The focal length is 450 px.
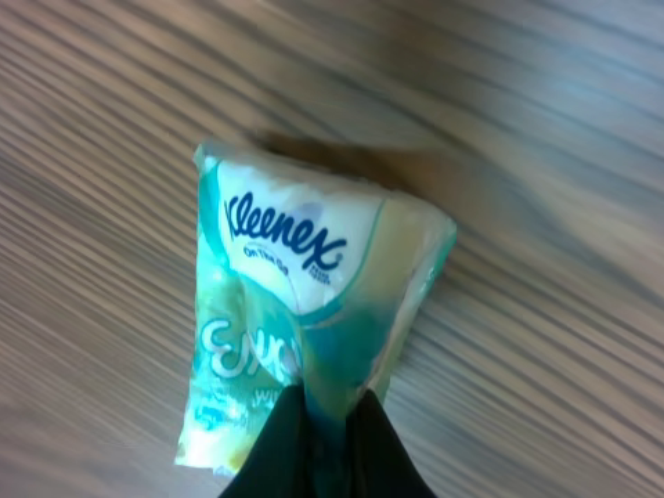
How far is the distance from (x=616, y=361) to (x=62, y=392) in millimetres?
177

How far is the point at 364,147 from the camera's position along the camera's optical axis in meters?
0.109

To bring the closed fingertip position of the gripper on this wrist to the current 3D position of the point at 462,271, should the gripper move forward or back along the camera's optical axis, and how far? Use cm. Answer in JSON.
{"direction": "forward", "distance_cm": 1.8}

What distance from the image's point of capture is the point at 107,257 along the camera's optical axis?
0.137 m

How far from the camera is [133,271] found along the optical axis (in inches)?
5.39

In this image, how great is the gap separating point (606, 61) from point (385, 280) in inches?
2.62

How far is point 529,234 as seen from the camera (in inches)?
4.19

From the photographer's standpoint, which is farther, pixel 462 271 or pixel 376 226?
pixel 462 271

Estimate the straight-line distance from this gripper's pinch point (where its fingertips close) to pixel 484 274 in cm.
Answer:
4.9

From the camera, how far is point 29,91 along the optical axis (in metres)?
0.125

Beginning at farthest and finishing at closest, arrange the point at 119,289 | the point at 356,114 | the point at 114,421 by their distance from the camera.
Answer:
the point at 114,421, the point at 119,289, the point at 356,114

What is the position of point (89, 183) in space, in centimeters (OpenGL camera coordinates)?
(-7.0, 1.9, -13.0)

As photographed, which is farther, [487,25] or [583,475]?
[583,475]

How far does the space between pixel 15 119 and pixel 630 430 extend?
0.190 m

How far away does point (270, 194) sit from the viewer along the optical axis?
0.085 meters

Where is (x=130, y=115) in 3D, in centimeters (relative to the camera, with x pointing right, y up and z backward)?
(-5.4, 3.6, -12.0)

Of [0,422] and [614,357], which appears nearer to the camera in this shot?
[614,357]

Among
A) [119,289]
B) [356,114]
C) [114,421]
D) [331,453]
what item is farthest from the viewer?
[114,421]

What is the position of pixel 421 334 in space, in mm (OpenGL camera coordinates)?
(24, -23, -121)

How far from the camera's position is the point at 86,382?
0.517ft

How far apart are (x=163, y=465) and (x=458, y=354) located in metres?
0.115

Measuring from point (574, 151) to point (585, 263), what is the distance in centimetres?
2.7

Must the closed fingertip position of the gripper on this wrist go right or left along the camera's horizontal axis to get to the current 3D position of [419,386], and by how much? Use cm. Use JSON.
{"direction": "right", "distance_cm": 2.3}

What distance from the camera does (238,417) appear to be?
0.330 feet

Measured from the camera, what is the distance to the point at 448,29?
0.096 m

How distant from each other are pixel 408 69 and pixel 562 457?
0.369 ft

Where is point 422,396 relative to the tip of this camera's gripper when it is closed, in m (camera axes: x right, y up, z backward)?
(0.024, -0.008, -0.033)
